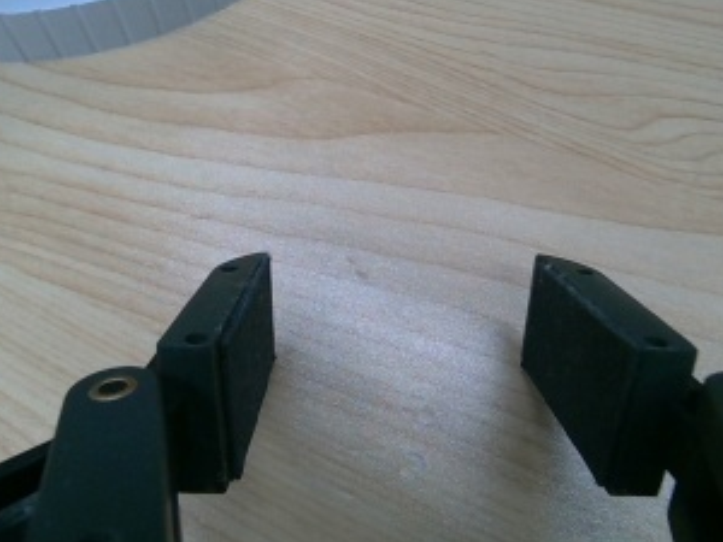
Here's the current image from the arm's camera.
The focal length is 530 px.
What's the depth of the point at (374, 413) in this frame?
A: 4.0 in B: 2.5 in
A
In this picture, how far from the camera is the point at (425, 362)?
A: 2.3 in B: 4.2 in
B
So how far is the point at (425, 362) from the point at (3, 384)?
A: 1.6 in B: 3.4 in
B
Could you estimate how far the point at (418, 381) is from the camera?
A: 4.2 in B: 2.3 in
A
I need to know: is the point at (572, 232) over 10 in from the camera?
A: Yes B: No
B
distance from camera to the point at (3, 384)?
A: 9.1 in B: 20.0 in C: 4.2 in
C
